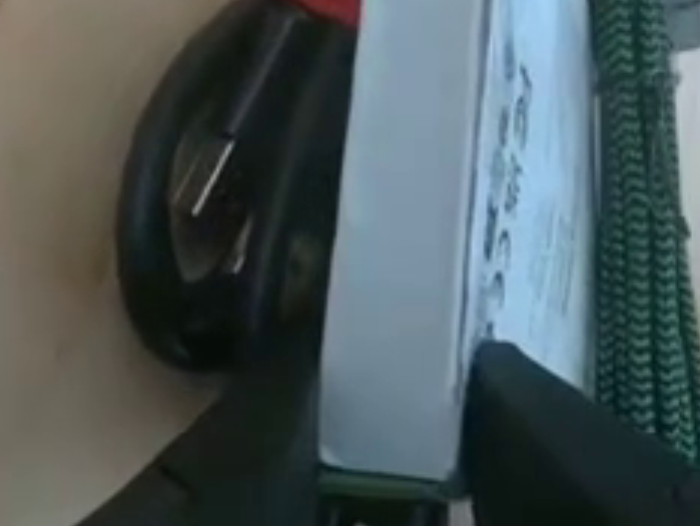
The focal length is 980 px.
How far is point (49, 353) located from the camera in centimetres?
12.3

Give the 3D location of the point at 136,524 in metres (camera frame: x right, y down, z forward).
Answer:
(-0.014, 0.017, 0.065)

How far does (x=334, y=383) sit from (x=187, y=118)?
0.048 m

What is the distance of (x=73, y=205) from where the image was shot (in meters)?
0.128

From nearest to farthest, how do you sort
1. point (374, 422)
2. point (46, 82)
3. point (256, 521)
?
point (256, 521)
point (374, 422)
point (46, 82)

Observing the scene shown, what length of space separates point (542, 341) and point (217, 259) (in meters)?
0.043

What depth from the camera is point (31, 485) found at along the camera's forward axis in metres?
0.120

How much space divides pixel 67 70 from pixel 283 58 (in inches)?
1.18

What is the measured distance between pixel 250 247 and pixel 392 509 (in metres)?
0.042

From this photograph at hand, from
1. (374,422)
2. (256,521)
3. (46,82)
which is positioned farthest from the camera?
(46,82)

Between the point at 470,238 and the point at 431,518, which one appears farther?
the point at 431,518

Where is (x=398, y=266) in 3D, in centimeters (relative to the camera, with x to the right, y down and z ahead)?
(0.5, 0.0, 9.7)

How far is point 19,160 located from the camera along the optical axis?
122 millimetres

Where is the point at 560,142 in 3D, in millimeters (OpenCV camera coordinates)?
(28, -16, 133)

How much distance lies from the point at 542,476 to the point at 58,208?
7.5cm

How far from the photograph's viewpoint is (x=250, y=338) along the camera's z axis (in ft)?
0.413

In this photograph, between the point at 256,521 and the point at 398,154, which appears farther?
the point at 398,154

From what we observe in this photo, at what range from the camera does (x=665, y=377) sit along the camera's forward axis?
14.7cm

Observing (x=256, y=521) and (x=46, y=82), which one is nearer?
(x=256, y=521)

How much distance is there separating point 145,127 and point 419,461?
5.8 cm

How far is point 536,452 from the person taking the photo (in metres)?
0.082

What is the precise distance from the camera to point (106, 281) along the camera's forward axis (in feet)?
0.433

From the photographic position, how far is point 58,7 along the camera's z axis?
12.9 cm
